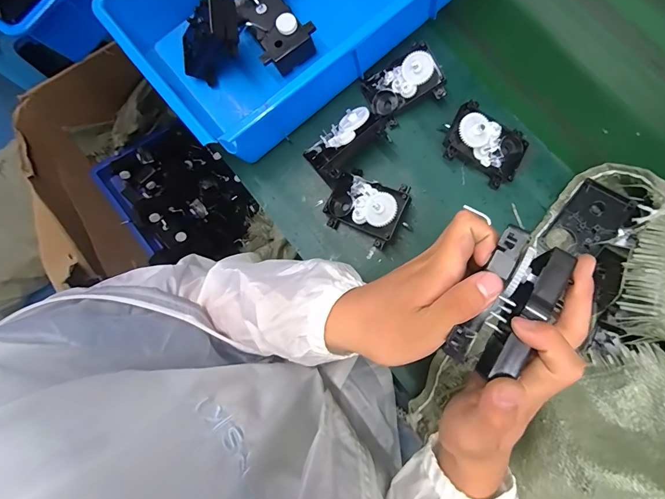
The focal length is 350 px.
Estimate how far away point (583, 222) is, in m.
0.41
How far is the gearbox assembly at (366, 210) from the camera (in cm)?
43.9
